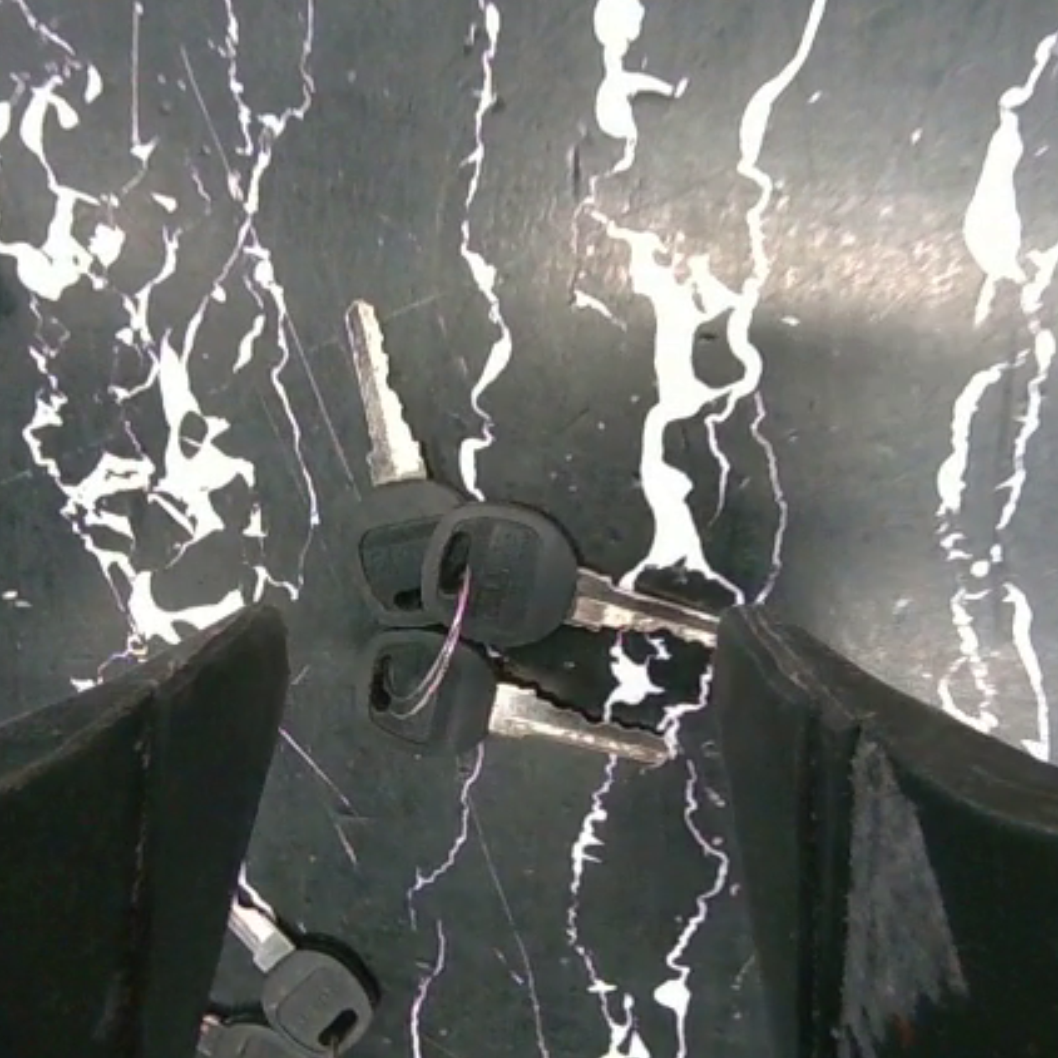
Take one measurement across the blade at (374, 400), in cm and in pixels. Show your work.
Physical span ~ 3.3 cm
Edge pixels: (346, 316), (400, 477)
Span in the image = sqrt((400 - 346)**2 + (477 - 316)**2) = 170 px
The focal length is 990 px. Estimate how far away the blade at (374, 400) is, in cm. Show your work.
Depth = focal length * physical span / span in the image = 990 * 3.3 / 170 = 19.2 cm
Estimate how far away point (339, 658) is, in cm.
20.4
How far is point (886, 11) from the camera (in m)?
0.168
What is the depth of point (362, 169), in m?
0.187
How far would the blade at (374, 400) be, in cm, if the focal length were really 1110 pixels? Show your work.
Depth = focal length * physical span / span in the image = 1110 * 3.3 / 170 = 21.5 cm
